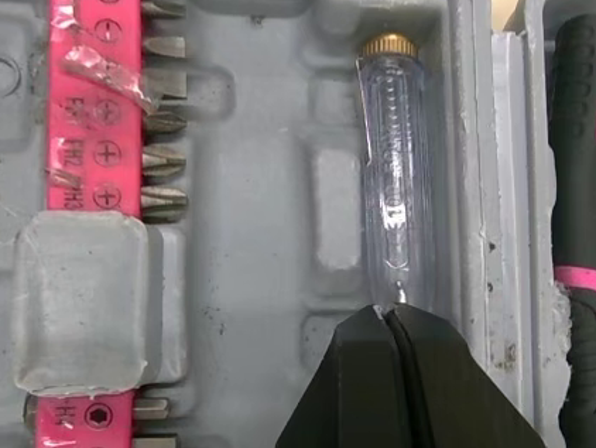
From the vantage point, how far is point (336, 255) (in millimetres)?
109

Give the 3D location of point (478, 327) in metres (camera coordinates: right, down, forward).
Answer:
(0.034, 0.019, 0.100)

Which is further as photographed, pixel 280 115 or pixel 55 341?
pixel 280 115

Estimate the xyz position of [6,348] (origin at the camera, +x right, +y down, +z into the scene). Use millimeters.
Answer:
(-56, 24, 109)

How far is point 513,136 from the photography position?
0.108m

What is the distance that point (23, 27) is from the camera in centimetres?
11.8

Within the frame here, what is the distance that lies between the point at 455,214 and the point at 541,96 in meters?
0.031

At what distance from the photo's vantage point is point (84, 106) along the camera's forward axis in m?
0.103

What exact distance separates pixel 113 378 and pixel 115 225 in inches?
1.03

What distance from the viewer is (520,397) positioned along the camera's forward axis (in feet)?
0.328

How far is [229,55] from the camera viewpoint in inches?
4.79

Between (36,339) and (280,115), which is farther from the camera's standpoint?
(280,115)

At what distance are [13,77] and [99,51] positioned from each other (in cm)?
2.4

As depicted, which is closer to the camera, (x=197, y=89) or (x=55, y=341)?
(x=55, y=341)

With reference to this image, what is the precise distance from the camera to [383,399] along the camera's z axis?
0.213ft

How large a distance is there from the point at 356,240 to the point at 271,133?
3.0 cm

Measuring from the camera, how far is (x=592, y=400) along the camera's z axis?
4.08 inches

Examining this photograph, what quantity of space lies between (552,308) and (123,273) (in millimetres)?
81

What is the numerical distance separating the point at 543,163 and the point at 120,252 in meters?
0.082

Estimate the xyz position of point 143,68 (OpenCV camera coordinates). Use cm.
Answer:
(-2.9, -2.9, 10.9)

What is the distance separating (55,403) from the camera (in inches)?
3.75
